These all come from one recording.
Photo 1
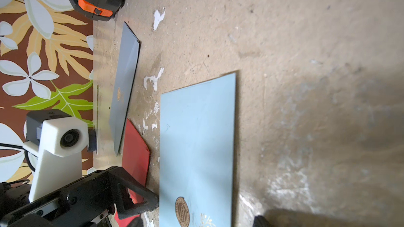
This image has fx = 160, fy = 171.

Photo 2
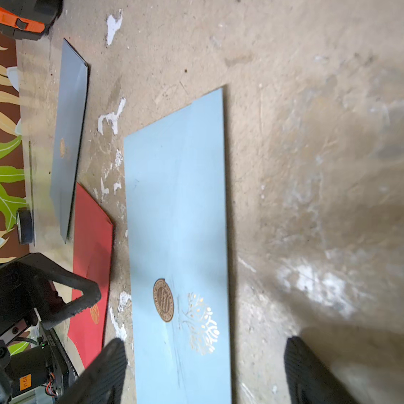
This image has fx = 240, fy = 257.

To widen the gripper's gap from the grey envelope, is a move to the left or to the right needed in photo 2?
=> right
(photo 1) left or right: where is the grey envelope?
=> left
